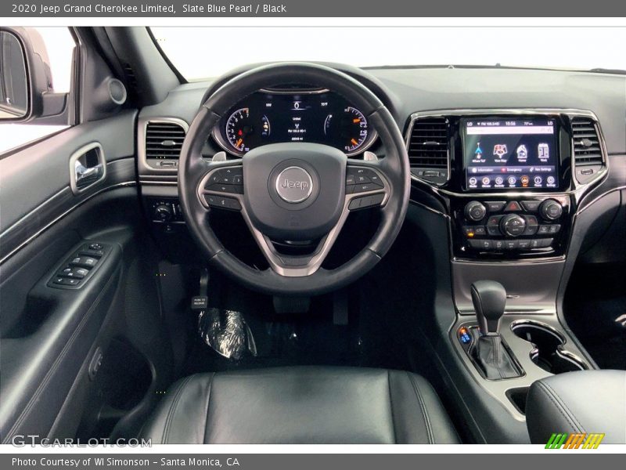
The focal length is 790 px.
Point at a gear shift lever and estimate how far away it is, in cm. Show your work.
Location: (491, 330)
Edge pixels: (484, 280), (498, 379)
Span in pixels = sqrt((498 - 484)**2 + (379 - 280)**2) = 100 px
Actual span ~ 16.7 cm
Distance from the camera = focal length * actual span / span in pixels = 790 * 16.7 / 100 = 131.9 cm
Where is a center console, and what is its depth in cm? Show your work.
Location: (508, 233)
Edge pixels: (503, 109), (517, 421)
Span in pixels = sqrt((517 - 503)**2 + (421 - 109)**2) = 312 px
Actual span ~ 55.4 cm
Distance from the camera = focal length * actual span / span in pixels = 790 * 55.4 / 312 = 140.3 cm
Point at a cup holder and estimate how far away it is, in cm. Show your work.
Location: (547, 347)
Edge pixels: (516, 321), (582, 370)
Span in pixels = sqrt((582 - 516)**2 + (370 - 321)**2) = 82 px
Actual span ~ 14.5 cm
Distance from the camera = focal length * actual span / span in pixels = 790 * 14.5 / 82 = 139.7 cm
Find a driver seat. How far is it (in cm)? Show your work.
Location: (301, 409)
Edge pixels: (156, 411), (442, 406)
Span in pixels = sqrt((442 - 156)**2 + (411 - 406)**2) = 286 px
Actual span ~ 41.8 cm
Distance from the camera = focal length * actual span / span in pixels = 790 * 41.8 / 286 = 115.5 cm
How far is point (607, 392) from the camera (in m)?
0.97
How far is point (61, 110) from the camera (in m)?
1.37
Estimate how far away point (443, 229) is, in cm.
144.3
